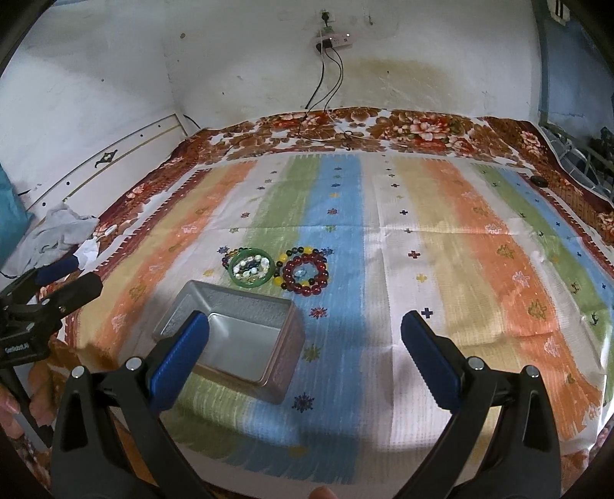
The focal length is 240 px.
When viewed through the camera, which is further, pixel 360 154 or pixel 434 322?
pixel 360 154

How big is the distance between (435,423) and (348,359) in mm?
121

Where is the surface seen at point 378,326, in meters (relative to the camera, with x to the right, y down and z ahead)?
(0.083, 0.090, 0.256)

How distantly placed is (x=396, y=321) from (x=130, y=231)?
68.6 centimetres

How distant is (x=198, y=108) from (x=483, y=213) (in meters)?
1.472

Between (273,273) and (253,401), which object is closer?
(253,401)

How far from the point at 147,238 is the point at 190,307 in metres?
0.355

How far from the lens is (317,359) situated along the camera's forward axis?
237mm

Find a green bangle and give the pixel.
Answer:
[251, 269]

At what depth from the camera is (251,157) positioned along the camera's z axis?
0.808m

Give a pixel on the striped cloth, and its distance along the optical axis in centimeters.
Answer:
(441, 250), 34.4 centimeters

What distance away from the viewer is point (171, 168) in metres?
0.873

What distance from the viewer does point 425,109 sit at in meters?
0.900

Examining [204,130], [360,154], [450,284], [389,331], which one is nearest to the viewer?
[389,331]

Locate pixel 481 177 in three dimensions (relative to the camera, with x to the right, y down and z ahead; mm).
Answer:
(517, -210, 534)

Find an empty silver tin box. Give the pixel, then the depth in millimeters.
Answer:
(234,338), 269 millimeters

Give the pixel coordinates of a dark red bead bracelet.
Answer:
[306,275]

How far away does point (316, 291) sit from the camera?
0.316m

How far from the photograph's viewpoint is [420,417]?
0.537ft

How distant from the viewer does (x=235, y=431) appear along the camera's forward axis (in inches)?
7.16

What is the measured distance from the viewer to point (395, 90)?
2.900 feet
